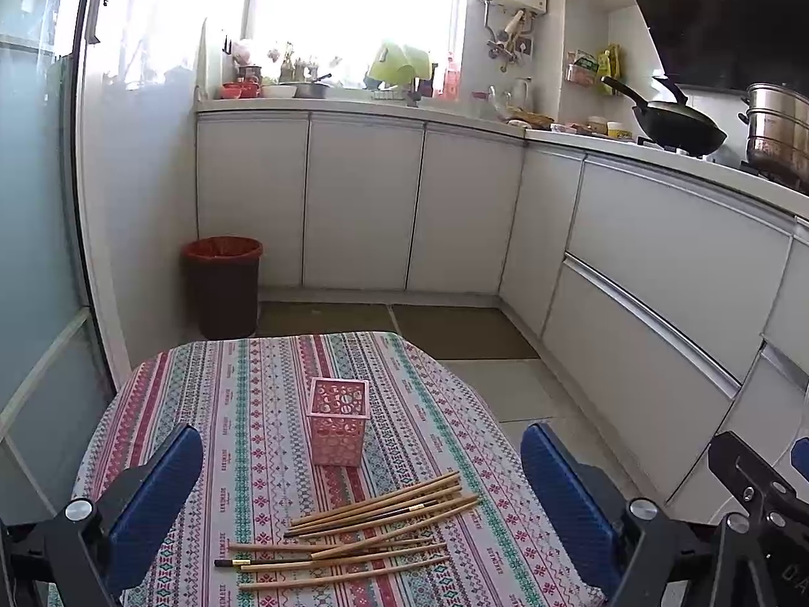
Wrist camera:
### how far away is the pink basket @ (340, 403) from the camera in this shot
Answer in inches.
20.3 inches

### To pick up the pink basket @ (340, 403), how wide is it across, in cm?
7.0 centimetres

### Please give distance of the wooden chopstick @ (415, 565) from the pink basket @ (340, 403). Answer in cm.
23.2 centimetres

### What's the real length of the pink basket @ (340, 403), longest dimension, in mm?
118 millimetres

